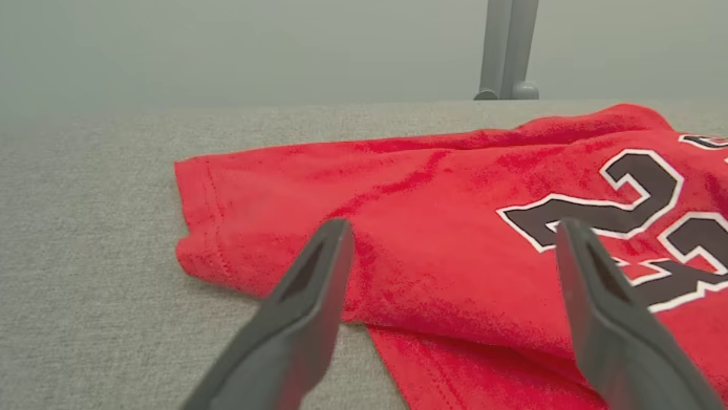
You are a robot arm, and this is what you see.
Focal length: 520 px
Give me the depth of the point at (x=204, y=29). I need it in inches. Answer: 25.1 in
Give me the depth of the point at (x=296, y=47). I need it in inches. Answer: 25.7 in
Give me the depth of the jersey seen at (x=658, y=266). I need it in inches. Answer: 7.5 in
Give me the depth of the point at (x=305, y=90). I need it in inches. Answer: 27.1 in
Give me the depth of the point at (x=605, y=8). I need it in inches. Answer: 25.2 in
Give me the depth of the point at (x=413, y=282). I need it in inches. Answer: 7.7 in
